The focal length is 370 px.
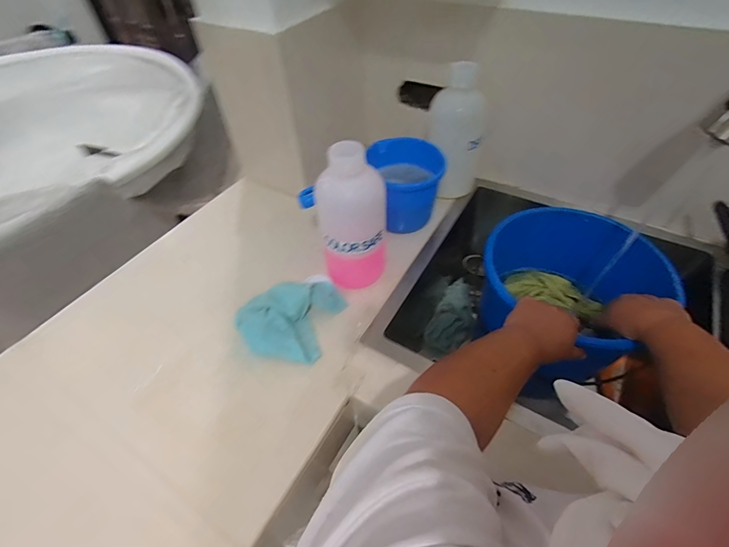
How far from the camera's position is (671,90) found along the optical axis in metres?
0.49

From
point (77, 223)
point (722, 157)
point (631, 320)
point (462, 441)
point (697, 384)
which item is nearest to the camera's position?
point (462, 441)

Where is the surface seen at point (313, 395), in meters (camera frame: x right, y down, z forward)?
(-0.067, 0.158, 0.478)

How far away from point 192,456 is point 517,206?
692 mm

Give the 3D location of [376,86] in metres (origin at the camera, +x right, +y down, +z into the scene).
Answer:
(0.026, -0.392, 0.770)

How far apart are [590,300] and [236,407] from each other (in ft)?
2.02

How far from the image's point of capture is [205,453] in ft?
1.42

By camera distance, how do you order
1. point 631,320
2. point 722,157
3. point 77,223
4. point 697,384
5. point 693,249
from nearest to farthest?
point 697,384 < point 631,320 < point 722,157 < point 693,249 < point 77,223

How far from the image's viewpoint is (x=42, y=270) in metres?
0.86

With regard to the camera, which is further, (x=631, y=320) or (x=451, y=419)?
(x=631, y=320)

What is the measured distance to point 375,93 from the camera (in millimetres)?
781

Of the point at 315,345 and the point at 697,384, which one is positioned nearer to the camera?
the point at 697,384

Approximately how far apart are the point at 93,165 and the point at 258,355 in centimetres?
98.6

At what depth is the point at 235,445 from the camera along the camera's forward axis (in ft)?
1.44

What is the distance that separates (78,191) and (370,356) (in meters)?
0.81

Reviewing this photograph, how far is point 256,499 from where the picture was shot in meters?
0.41

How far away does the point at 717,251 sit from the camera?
0.63m

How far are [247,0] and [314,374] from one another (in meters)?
0.54

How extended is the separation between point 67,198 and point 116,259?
0.703 feet

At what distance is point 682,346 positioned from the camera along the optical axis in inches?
14.98

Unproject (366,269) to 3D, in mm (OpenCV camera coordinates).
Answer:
(4, -7, 592)

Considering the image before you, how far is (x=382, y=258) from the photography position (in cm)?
61.8

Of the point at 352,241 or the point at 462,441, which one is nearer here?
the point at 462,441
